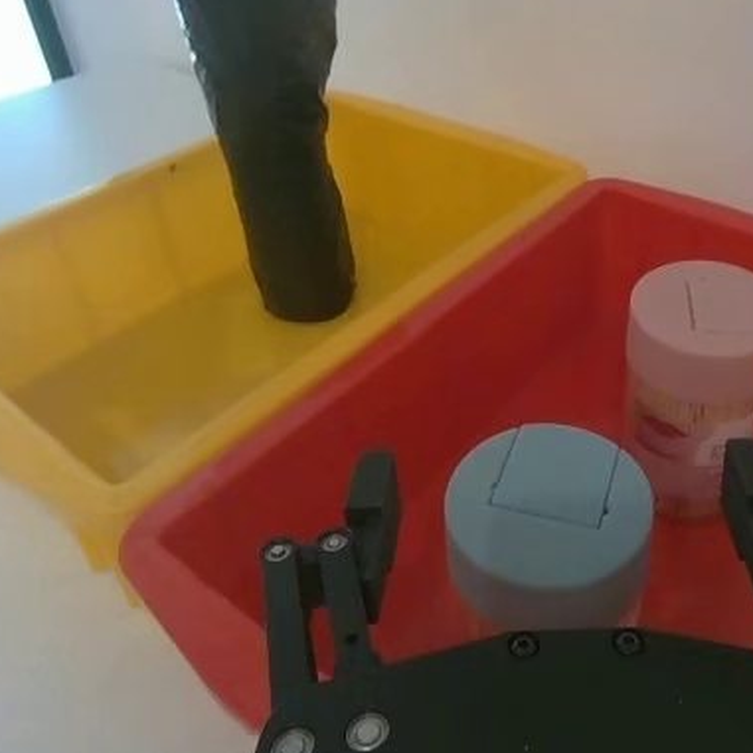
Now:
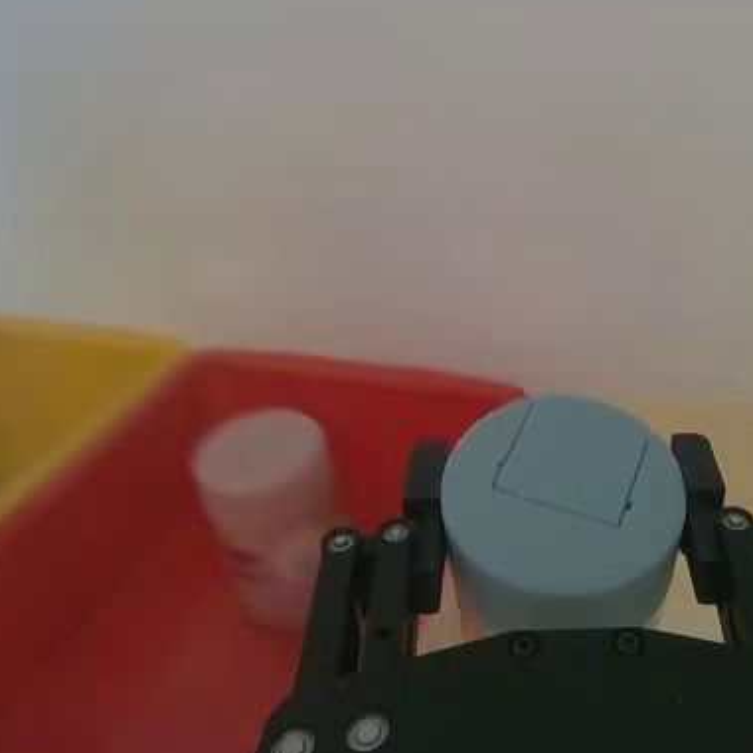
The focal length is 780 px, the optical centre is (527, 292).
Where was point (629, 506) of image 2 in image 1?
moved
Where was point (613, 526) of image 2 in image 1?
moved
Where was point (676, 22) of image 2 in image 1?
out of view
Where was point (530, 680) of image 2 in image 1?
on the gripper
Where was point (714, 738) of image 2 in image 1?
on the gripper
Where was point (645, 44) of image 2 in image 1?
out of view
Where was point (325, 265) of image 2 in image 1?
[651, 80]
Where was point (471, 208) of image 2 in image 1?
out of view
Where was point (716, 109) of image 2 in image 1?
out of view
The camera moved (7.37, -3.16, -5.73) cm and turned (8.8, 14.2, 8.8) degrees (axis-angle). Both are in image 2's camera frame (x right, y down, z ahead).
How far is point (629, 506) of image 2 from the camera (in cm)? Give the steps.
In image 1: it moved, so can't triangulate
Depth ≈ 14.7 cm
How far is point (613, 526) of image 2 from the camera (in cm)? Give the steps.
In image 1: it moved, so can't triangulate
Depth ≈ 14.5 cm
